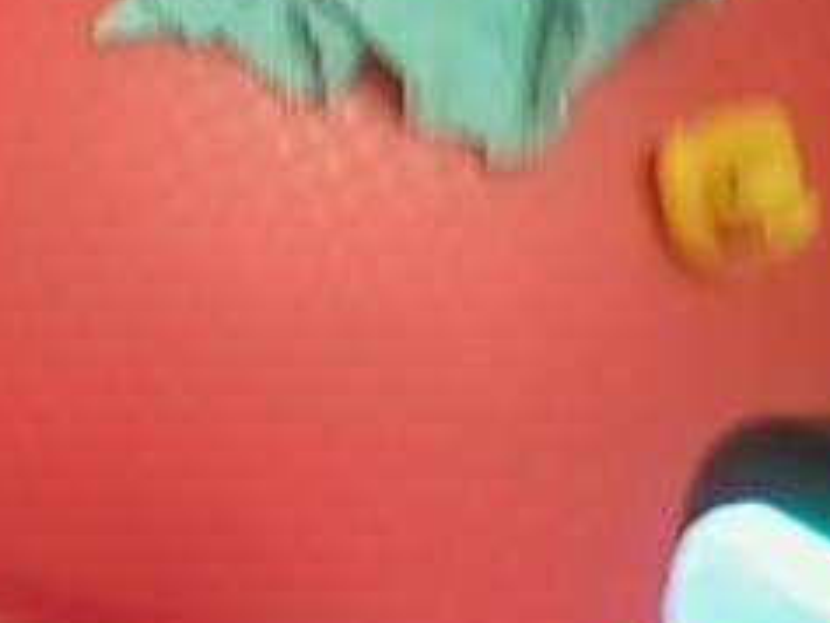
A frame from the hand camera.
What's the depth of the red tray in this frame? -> About 24.5 centimetres
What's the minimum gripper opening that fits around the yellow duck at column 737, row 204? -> About 3.1 centimetres
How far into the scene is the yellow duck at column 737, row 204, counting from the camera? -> About 24.4 centimetres
